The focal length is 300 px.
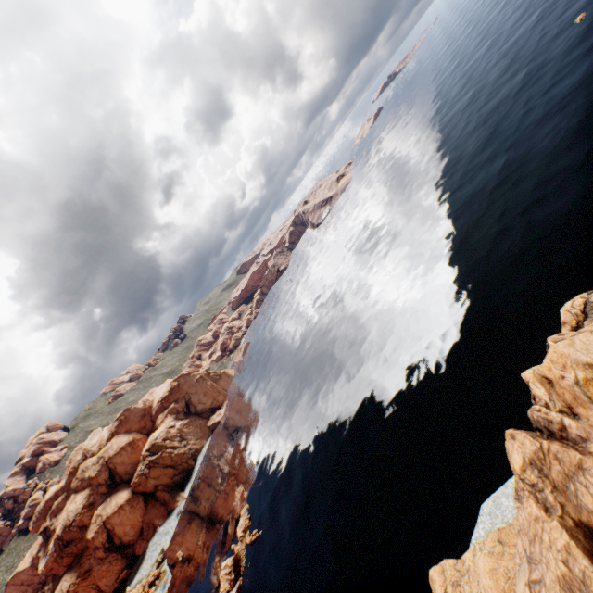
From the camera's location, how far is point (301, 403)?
194 ft

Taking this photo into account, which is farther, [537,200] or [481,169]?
[481,169]

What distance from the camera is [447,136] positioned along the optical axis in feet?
244

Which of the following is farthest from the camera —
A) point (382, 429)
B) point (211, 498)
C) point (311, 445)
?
point (211, 498)

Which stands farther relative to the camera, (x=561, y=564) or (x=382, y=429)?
(x=382, y=429)

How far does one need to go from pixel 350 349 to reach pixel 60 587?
4016 inches

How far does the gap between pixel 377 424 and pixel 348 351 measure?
1785 centimetres

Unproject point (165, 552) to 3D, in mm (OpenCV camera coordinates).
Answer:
(-32750, 63995, 74062)

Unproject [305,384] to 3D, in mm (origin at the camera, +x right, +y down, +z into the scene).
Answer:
(1849, 18587, 62281)

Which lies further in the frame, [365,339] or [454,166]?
[454,166]

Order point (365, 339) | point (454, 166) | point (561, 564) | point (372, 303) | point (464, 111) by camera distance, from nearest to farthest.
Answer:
point (561, 564), point (365, 339), point (372, 303), point (454, 166), point (464, 111)

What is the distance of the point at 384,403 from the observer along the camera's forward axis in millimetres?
39844

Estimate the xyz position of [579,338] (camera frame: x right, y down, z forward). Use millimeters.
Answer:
(11083, 1651, 11609)

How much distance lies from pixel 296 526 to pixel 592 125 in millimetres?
64527

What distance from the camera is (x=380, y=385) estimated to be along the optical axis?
42469 mm

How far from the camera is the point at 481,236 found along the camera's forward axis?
140 ft

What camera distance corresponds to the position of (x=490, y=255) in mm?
38938

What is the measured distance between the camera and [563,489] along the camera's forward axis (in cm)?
1151

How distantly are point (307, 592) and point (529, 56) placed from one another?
328ft

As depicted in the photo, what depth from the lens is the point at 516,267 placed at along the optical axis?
34406 millimetres

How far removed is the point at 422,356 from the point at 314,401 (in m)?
24.0

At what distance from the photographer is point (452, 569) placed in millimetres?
22359

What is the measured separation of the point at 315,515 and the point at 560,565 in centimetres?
3512
